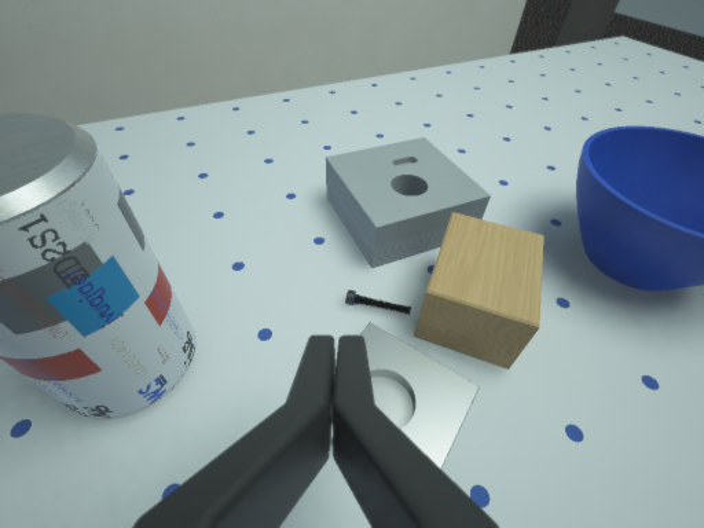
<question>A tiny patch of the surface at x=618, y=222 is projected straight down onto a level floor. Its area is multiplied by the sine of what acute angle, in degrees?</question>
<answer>19°</answer>
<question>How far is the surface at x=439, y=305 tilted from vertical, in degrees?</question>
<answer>0°</answer>
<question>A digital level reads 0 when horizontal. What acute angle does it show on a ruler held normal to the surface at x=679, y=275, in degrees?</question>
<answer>27°</answer>
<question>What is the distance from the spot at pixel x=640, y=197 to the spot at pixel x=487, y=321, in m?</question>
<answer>0.19 m</answer>
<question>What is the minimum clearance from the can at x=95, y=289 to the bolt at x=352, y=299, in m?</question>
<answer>0.09 m</answer>
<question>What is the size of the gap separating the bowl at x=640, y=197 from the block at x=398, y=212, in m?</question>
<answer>0.05 m</answer>
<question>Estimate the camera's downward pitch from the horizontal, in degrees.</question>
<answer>47°</answer>
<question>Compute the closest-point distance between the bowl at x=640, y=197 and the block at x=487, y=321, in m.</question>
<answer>0.04 m</answer>
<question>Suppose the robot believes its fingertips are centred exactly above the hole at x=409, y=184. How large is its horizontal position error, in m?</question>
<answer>0.16 m</answer>
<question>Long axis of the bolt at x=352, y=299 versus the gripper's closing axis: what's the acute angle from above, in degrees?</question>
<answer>13°</answer>
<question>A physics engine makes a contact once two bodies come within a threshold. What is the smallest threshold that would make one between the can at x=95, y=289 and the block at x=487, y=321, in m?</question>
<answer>0.12 m</answer>
